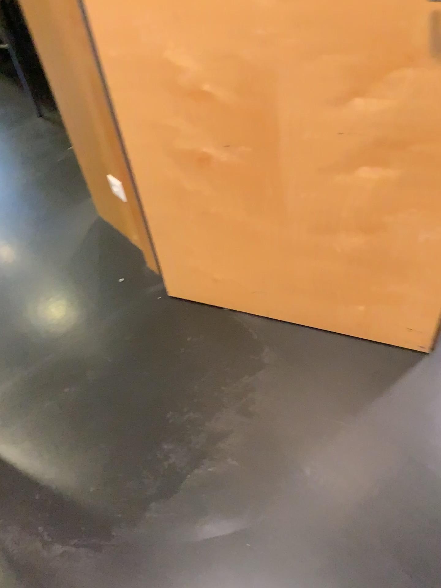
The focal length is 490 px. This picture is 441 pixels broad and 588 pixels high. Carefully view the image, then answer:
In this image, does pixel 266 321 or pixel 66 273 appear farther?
pixel 66 273

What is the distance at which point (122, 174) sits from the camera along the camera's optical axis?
1733 mm

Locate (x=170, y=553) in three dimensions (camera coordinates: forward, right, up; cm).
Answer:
(123, -12, -67)

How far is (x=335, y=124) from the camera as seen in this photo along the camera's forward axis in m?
1.13

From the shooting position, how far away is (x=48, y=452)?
1.47 metres

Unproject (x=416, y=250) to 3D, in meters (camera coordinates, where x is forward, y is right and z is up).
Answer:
(1.30, 0.52, 0.10)

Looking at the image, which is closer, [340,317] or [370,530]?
[370,530]

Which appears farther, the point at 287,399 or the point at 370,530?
the point at 287,399

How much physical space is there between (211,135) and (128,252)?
0.92 metres

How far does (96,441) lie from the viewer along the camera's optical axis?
58.1 inches

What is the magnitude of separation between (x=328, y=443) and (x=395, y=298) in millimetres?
467

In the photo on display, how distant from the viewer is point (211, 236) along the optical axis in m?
1.55

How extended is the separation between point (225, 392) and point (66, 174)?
5.42 ft

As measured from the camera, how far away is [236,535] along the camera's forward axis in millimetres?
1239

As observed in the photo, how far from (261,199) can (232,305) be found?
0.50 metres

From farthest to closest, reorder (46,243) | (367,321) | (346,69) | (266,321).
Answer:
(46,243) > (266,321) > (367,321) > (346,69)

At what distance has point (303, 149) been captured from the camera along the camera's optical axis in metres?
1.21

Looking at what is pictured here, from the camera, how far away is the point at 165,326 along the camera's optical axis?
5.80 ft

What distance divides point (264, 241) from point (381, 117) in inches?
20.4

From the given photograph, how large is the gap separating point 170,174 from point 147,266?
609 mm

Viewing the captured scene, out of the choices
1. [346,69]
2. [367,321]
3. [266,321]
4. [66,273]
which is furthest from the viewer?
[66,273]

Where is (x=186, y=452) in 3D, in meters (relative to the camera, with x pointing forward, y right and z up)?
(1.42, -0.10, -0.48)

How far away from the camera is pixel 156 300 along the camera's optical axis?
73.6 inches
